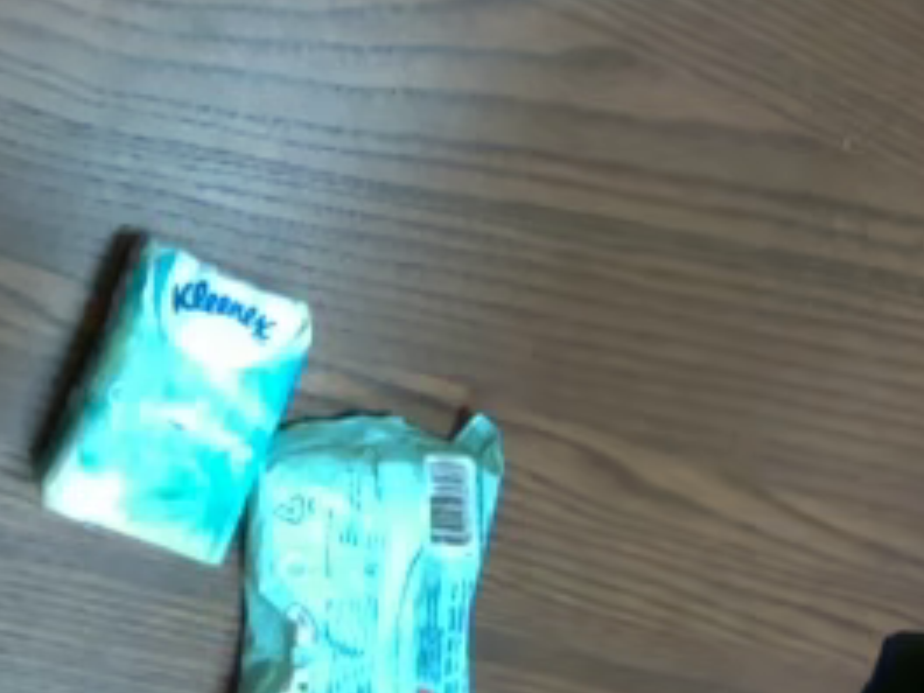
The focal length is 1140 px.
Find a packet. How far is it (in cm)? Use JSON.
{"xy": [372, 502], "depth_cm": 32.3}
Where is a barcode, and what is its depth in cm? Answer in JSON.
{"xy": [442, 470], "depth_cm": 33.1}
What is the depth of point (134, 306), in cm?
29.4
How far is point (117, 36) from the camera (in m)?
0.31
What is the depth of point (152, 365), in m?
0.29
